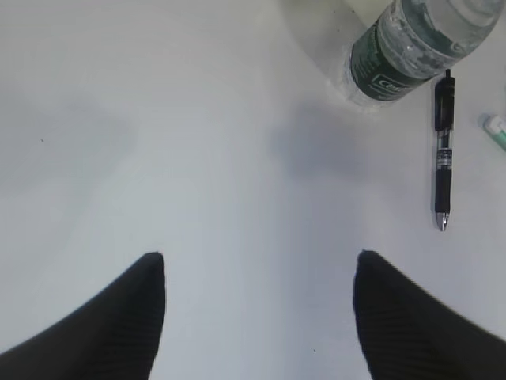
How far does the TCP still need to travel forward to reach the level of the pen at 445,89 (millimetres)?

260

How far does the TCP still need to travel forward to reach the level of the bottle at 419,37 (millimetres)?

155

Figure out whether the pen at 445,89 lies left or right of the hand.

right

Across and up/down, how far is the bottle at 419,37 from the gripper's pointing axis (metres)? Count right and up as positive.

(0.099, 0.066)

